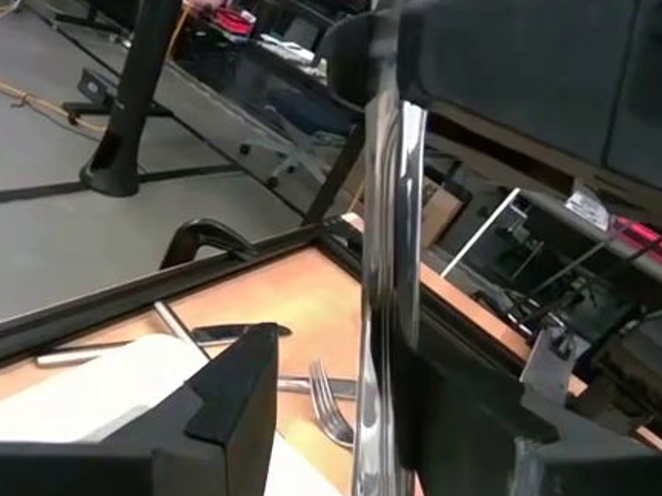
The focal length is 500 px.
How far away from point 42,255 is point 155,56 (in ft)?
3.001

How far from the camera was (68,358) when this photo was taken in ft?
1.021

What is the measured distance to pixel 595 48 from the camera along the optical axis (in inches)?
3.05

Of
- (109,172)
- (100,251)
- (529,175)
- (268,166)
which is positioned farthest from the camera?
(268,166)

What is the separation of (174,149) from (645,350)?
2742mm

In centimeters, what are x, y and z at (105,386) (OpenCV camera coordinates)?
(-13.5, 8.2, 28.1)

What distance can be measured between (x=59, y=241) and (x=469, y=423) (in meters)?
1.931

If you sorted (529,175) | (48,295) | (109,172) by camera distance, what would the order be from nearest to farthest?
(529,175), (48,295), (109,172)

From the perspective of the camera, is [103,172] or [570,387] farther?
[103,172]

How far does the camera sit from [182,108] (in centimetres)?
343.3

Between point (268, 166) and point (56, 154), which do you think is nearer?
point (56, 154)

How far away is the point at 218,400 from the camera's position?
0.217 ft

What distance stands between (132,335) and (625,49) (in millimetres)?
355

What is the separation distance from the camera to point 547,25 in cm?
7.5

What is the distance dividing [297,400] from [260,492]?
32.7 centimetres

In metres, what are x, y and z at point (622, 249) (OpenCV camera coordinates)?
(0.448, 0.003, 0.819)

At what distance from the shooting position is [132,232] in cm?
198.2

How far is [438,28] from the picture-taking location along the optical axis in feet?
0.241

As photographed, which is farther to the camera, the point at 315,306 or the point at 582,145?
the point at 315,306

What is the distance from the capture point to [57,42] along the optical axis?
3.398 meters

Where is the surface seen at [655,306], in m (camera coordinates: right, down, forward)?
(0.496, 0.091, 0.819)

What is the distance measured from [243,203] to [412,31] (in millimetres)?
2686

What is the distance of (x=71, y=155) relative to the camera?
2.250 meters
